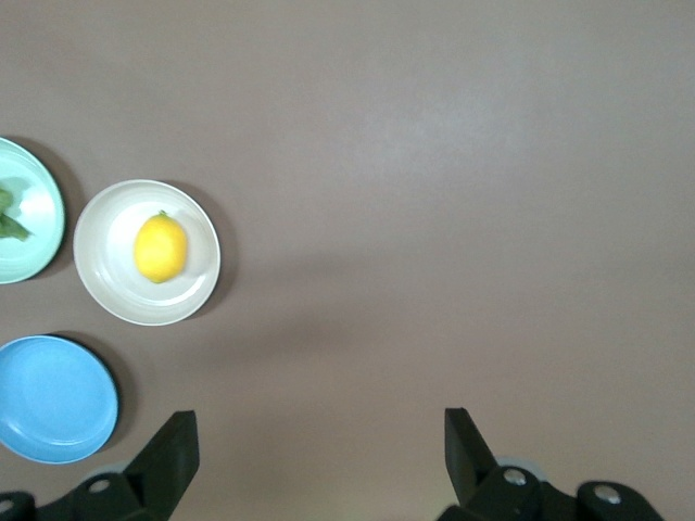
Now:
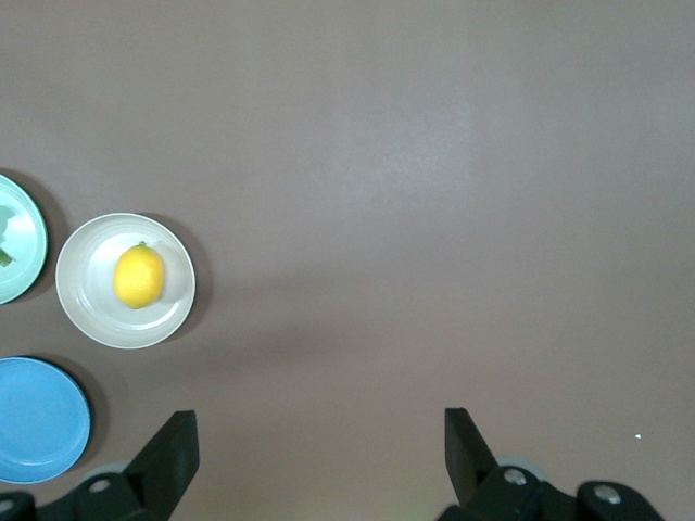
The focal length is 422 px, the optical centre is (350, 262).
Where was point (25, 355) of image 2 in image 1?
[49, 333]
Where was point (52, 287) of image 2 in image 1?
[71, 261]
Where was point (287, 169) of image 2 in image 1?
[316, 127]
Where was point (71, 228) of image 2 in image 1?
[87, 198]
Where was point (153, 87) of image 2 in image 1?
[167, 39]
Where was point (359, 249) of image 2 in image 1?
[398, 213]
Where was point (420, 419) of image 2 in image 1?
[466, 399]
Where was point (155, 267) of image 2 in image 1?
[177, 238]
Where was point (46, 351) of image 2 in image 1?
[70, 328]
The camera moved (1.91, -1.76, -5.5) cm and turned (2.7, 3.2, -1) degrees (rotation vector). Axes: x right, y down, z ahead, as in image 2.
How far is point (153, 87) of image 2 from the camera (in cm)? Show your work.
Match in image 1: (167, 39)
Lens distortion: small
With the camera's turn undone = (167, 39) rotated by (-2.7, -3.2, 1) degrees = (147, 55)
Shift in y = 55 − 87 = -32 px
Pixels from centre = 55 − 262 = -207 px
Depth = (focal length × move down − pixels from centre × move ahead) ÷ shift = (422 × (-1.76) − (-207) × (-5.5)) ÷ (-32) = (-742.72 − 1138.5) ÷ (-32) = -1881.22 ÷ (-32) = 58.8 cm
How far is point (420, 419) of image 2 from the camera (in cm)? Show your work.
Match in image 1: (466, 399)
Lens distortion: small
With the camera's turn undone = (466, 399) rotated by (-2.7, -3.2, 1) degrees = (440, 421)
Shift in x = 440 − 420 = 20 px
Pixels from centre = 440 − 350 = 90 px
Depth = (focal length × move right − pixels from centre × move ahead) ÷ shift = (422 × 1.91 − 90 × (-5.5)) ÷ 20 = (806.02 − (-495)) ÷ 20 = 1301.02 ÷ 20 = 65.1 cm
